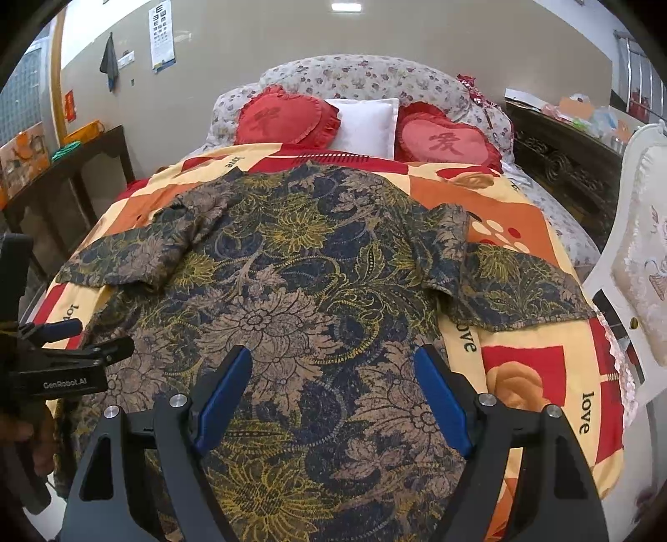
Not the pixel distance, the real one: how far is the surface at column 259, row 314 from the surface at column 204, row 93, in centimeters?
roughly 150.0 cm
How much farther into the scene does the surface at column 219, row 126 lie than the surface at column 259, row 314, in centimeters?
roughly 62.5 cm
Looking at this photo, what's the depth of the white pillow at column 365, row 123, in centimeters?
roughly 76.7 cm
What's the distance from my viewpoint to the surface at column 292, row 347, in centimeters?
roughly 23.9 cm
